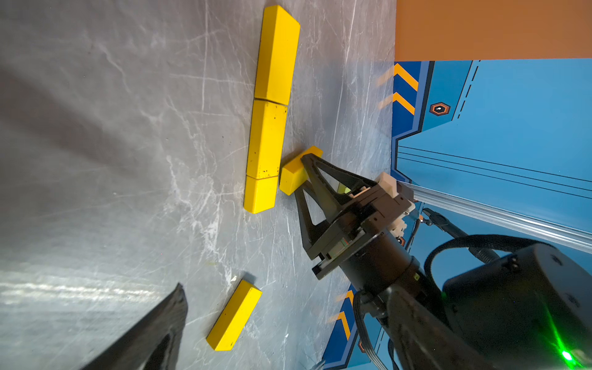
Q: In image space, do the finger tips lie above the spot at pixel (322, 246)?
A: no
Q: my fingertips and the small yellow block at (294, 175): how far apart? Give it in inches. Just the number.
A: 5.4
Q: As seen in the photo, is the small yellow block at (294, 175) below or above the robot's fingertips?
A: above
